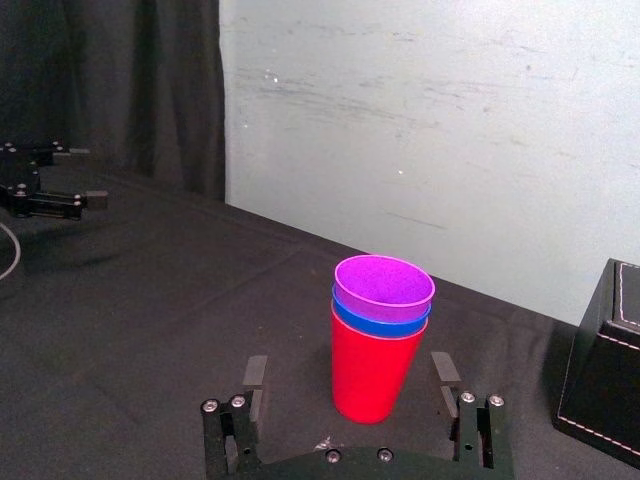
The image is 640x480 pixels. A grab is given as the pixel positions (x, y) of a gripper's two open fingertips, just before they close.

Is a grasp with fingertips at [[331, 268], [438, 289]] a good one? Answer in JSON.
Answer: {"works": false, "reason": "misses"}

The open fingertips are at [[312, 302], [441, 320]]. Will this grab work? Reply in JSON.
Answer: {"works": true}

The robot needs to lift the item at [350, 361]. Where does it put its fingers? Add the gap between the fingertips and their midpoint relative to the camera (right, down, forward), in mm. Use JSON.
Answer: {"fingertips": [[315, 300], [442, 326]], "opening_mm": 84, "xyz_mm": [35, 44, 259]}

